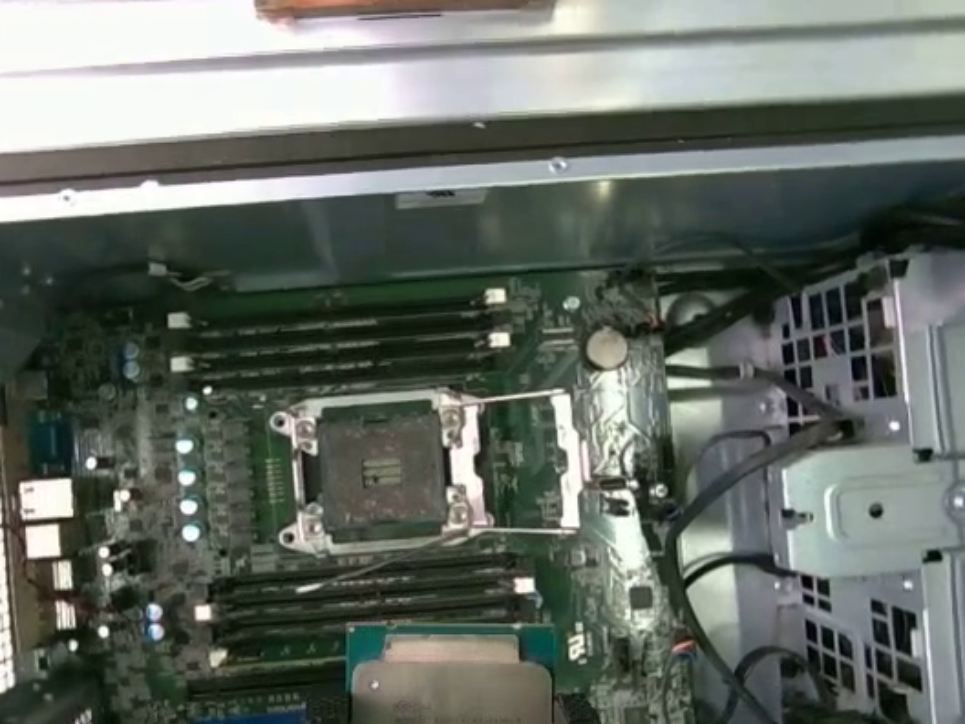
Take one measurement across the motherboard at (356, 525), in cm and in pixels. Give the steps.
Real span ≈ 27.5 cm
Edges: (77, 543), (648, 507)
Span in the image = √((648 - 77)² + (543 - 507)²) = 572 px
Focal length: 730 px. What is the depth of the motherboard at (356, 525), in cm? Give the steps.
Distance = focal length · real span / span in the image = 730 · 27.5 / 572 = 35.1 cm
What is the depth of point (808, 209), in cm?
26.8
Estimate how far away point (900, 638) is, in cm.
29.3
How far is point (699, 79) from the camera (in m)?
0.382
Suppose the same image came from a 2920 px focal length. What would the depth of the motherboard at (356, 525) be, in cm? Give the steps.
Distance = focal length · real span / span in the image = 2920 · 27.5 / 572 = 140.4 cm
